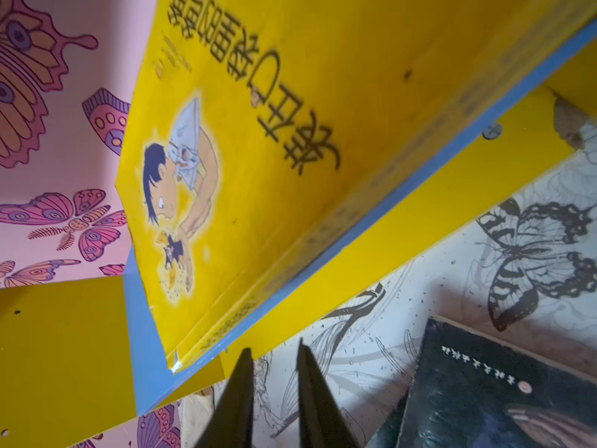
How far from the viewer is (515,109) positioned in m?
0.164

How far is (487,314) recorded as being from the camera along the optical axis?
7.32 inches

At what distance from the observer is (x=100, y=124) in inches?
12.63

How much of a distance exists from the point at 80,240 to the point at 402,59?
0.647 metres

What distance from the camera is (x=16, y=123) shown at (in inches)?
10.85

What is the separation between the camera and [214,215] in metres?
0.103

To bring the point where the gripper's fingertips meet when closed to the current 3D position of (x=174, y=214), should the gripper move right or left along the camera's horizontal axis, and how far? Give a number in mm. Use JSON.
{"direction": "left", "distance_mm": 58}

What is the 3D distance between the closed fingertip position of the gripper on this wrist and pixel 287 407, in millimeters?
287

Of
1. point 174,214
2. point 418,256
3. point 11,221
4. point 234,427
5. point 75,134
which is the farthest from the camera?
point 11,221

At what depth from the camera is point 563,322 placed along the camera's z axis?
0.533ft

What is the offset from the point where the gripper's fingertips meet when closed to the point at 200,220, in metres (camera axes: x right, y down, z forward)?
(-0.035, -0.050, 0.017)

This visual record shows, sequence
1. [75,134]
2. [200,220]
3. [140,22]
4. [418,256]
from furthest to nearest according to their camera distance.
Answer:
[75,134]
[140,22]
[418,256]
[200,220]

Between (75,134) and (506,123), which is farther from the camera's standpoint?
(75,134)

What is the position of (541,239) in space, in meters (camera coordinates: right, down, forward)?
(0.145, 0.008, 0.167)

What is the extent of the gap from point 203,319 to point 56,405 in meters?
0.341

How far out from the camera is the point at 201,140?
108mm

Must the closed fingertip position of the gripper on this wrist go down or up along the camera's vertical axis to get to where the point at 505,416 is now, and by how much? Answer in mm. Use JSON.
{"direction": "down", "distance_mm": 53}

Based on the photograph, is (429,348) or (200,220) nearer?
(200,220)

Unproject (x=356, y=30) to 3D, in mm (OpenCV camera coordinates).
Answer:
(14, -45, 63)

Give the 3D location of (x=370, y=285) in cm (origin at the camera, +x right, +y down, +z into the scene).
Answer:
(6.6, 5.4, 24.5)

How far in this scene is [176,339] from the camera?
0.139 meters

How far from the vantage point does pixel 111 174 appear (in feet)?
1.295

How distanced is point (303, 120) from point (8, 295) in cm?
47.5

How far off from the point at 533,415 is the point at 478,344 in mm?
36

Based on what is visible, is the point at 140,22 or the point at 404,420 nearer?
the point at 404,420

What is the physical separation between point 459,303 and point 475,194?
0.074 m
